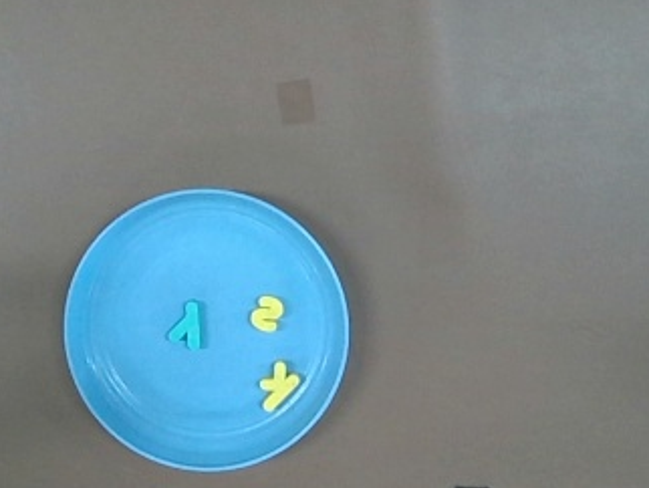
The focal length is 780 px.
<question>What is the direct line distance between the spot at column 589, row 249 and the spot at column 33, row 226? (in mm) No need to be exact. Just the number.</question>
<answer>396</answer>
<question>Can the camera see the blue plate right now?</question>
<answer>Yes.</answer>
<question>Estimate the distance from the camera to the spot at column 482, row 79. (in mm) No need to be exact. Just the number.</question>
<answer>546</answer>
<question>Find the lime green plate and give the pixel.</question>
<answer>Not in the image.</answer>
